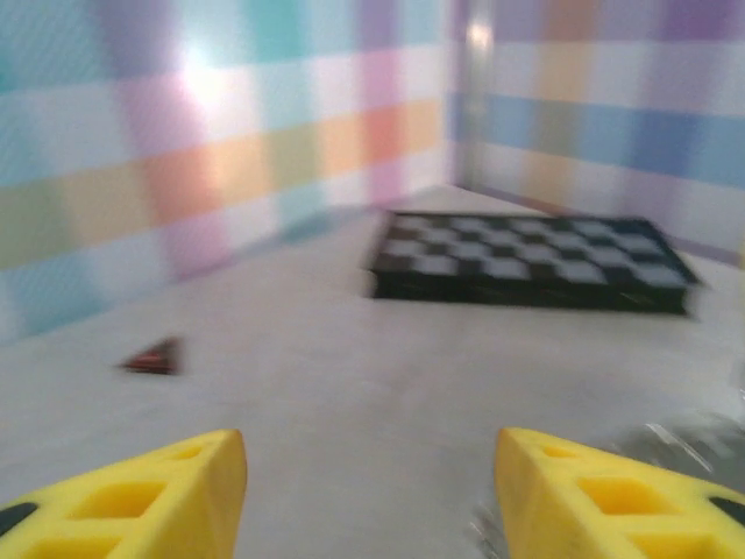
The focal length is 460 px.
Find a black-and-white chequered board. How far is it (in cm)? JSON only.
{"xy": [588, 250], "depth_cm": 54.6}
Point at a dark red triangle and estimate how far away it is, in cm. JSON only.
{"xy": [158, 360], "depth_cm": 46.6}
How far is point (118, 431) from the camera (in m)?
0.391
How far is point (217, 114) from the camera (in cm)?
59.1
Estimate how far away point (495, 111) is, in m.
0.855
